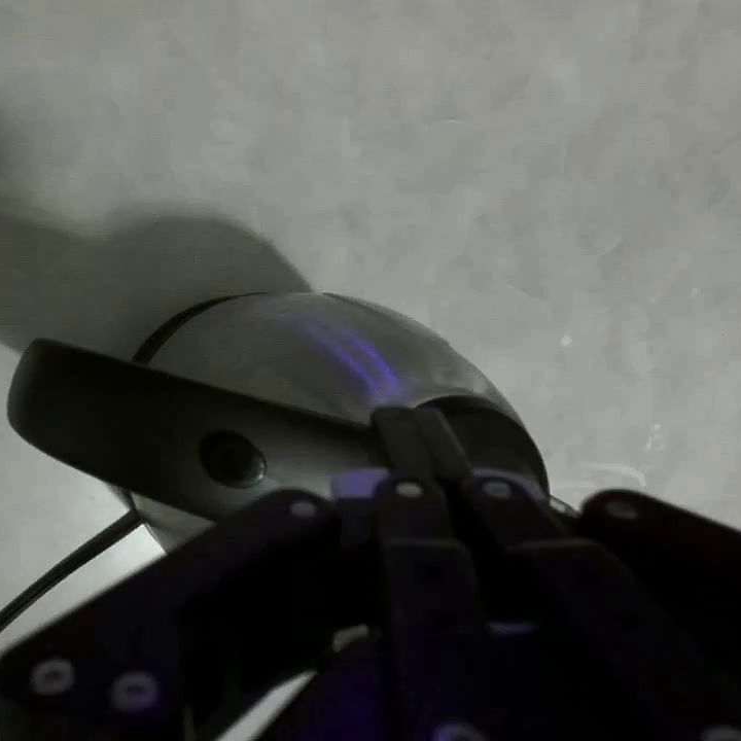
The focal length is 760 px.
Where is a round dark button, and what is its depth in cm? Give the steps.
Location: (234, 460)
Edges: (208, 436), (254, 483)
Span in pixels = √((254 - 208)² + (483 - 436)²) = 66 px
Physical span ≈ 1.9 cm
Depth = focal length · physical span / span in pixels = 760 · 1.9 / 66 = 21.9 cm
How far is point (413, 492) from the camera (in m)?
0.127
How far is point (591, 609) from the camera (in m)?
0.090
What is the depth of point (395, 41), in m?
0.469
